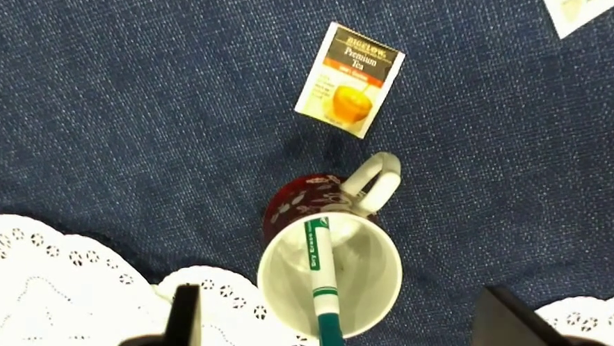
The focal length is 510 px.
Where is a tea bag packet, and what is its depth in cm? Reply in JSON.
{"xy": [351, 81], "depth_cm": 36.4}
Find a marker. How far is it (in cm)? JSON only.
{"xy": [324, 283], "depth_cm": 35.8}
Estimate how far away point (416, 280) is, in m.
0.43
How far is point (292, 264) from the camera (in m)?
0.39
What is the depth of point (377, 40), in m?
0.36
